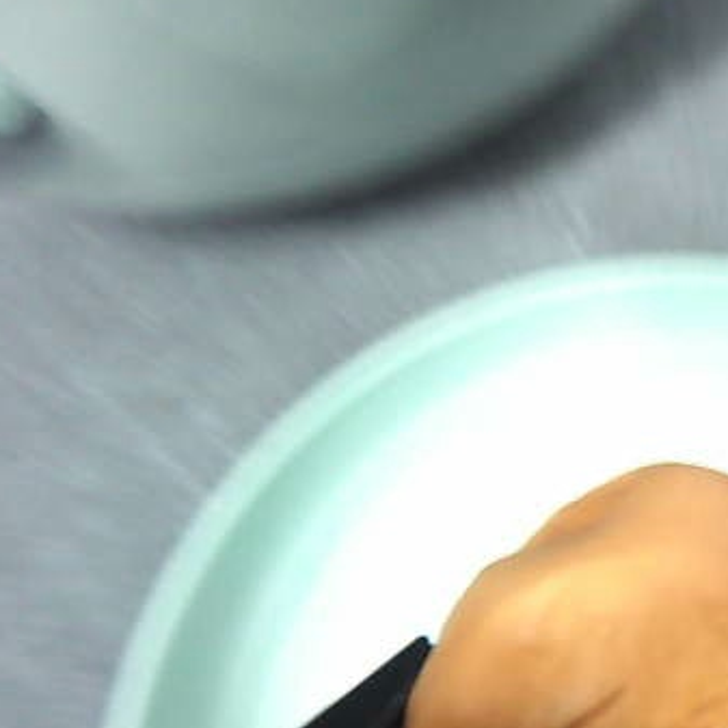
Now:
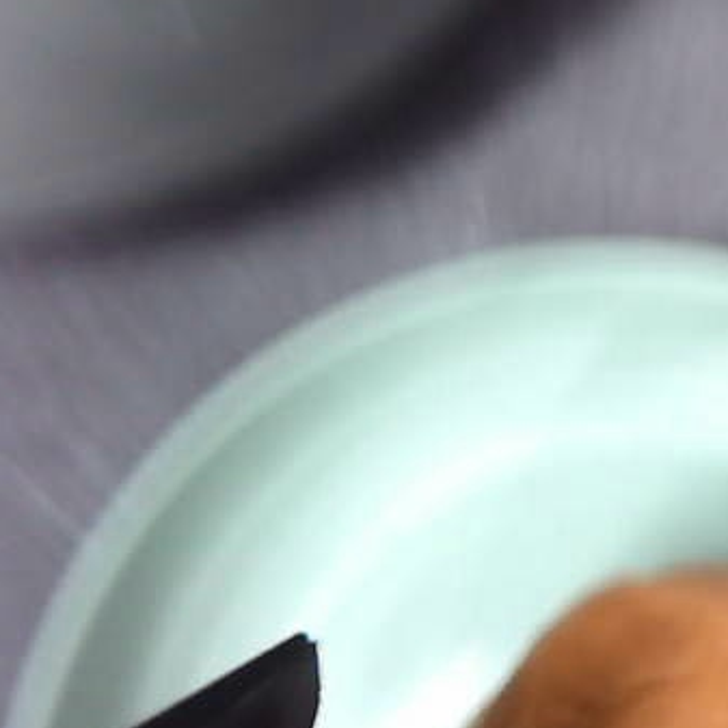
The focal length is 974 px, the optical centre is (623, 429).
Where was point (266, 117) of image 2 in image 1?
[416, 119]
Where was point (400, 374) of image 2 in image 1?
[511, 356]
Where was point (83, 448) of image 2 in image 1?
[202, 412]
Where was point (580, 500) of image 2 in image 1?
hidden
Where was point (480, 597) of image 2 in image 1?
hidden
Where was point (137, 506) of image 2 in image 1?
[268, 455]
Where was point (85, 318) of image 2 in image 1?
[213, 296]
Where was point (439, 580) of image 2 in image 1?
hidden
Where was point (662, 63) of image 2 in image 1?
out of view
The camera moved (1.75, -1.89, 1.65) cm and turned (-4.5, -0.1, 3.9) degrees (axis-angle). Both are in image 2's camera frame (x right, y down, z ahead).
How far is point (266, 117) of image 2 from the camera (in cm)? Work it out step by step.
Match in image 1: (416, 119)
Lens distortion: small
Without the rotation = (416, 119) rotated by (4.5, 0.1, -3.9) degrees = (388, 48)
Shift in x = 388 − 266 = 122 px
Pixels from centre = 388 − 623 = -235 px
Depth = (focal length × move right − pixels from centre × move ahead) ÷ shift = (974 × 1.75 − (-235) × 1.65) ÷ 122 = (1704.5 − (-387.75)) ÷ 122 = 2092.25 ÷ 122 = 17.1 cm
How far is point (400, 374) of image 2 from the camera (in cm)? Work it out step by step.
Match in image 1: (511, 356)
Lens distortion: small
Without the rotation = (511, 356) rotated by (4.5, 0.1, -3.9) degrees = (504, 286)
Shift in x = 504 − 400 = 104 px
Pixels from centre = 504 − 623 = -119 px
Depth = (focal length × move right − pixels from centre × move ahead) ÷ shift = (974 × 1.75 − (-119) × 1.65) ÷ 104 = (1704.5 − (-196.35)) ÷ 104 = 1900.85 ÷ 104 = 18.3 cm
